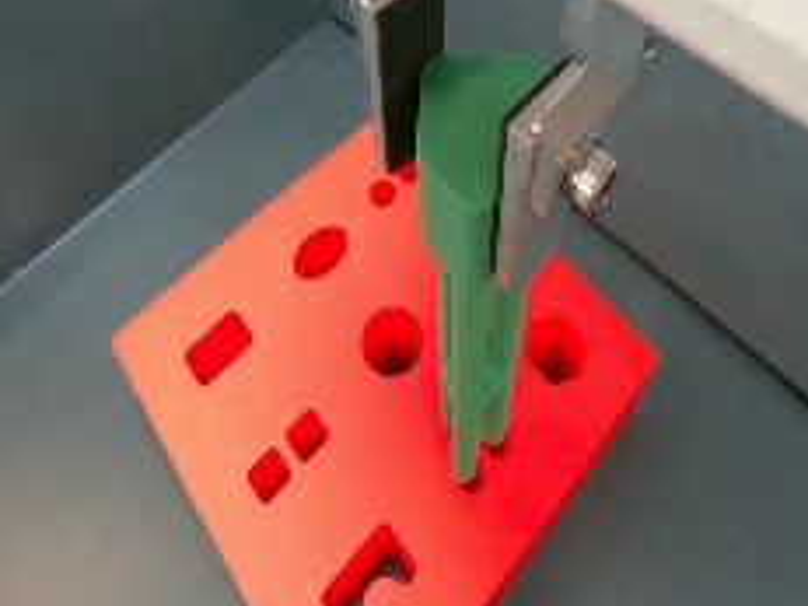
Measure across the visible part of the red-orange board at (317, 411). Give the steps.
Actual span ≈ 23.9 cm
Edges: (159, 299), (523, 559)
Span in the image = √((523 − 159)² + (559 − 299)²) = 447 px
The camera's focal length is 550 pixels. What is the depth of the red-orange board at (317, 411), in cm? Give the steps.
Distance = focal length × actual span / span in the image = 550 × 23.9 / 447 = 29.4 cm
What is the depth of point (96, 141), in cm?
41.0
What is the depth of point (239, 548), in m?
0.268
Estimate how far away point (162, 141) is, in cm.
44.7
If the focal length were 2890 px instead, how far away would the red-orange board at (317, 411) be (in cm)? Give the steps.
Distance = focal length × actual span / span in the image = 2890 × 23.9 / 447 = 154.5 cm
